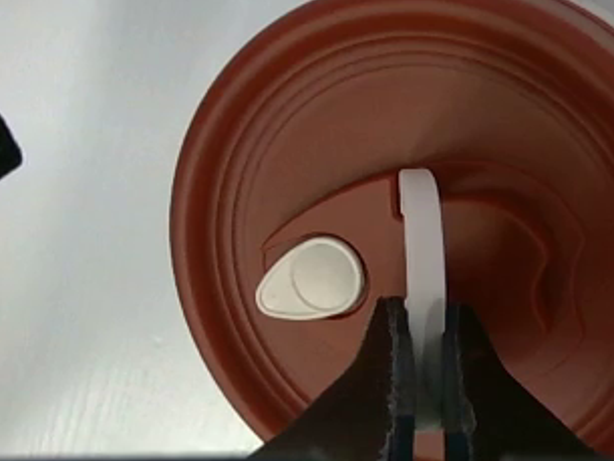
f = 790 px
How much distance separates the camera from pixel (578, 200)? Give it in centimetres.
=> Somewhere near 14 centimetres.
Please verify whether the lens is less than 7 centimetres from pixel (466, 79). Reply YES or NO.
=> NO
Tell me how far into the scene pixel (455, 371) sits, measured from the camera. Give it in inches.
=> Around 4 inches.
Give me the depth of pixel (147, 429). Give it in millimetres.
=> About 293 millimetres from the camera.
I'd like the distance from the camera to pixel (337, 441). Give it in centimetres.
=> Roughly 8 centimetres.
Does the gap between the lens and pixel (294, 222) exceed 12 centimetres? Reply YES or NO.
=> YES
